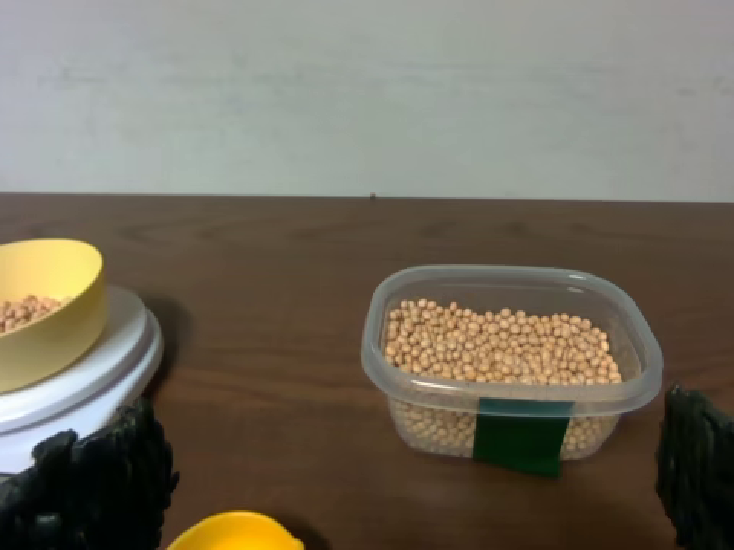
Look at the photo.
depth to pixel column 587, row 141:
551 mm
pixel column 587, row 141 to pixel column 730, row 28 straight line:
170 mm
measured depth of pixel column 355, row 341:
385 mm
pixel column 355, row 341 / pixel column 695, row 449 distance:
311 mm
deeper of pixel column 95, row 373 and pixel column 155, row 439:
pixel column 95, row 373
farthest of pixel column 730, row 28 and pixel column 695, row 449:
pixel column 730, row 28
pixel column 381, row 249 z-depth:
504 mm
